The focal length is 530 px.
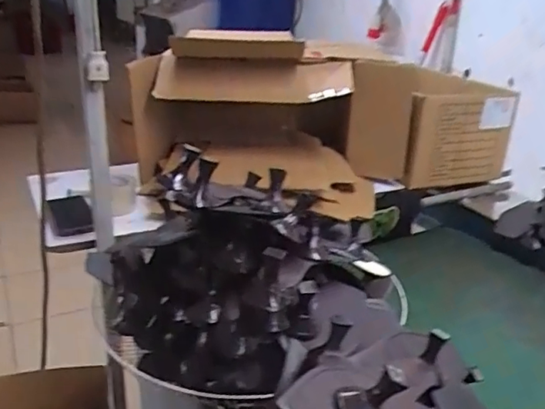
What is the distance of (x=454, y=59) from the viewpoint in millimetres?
2331

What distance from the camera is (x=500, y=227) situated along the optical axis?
118.8 centimetres

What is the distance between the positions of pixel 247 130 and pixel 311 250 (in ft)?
2.508

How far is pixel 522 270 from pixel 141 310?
30.57 inches

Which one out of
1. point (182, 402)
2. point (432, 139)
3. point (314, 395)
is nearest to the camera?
point (314, 395)

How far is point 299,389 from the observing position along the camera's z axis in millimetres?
469

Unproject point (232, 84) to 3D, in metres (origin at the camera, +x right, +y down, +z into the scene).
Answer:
(-0.088, -0.263, 1.156)

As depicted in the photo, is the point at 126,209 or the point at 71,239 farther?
the point at 126,209

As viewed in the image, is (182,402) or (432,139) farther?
(182,402)

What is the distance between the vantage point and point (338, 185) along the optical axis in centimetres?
115.2

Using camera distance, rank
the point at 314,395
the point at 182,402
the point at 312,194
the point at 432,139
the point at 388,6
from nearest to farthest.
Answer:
the point at 314,395 → the point at 312,194 → the point at 432,139 → the point at 182,402 → the point at 388,6

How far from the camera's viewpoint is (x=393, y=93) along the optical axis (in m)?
1.187

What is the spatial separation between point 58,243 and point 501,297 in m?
0.816

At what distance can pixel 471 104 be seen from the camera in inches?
48.43

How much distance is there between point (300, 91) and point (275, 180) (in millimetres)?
512

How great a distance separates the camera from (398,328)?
63.2 cm

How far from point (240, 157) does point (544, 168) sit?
131.1 centimetres

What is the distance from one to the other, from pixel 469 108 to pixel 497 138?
0.114m

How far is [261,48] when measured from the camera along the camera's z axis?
1099 millimetres

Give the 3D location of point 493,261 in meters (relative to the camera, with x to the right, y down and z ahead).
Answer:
(0.459, 0.119, 1.099)

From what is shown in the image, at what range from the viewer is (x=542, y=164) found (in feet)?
6.488

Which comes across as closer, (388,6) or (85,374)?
(85,374)

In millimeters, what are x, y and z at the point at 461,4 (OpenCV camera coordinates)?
(821, -871, 2301)
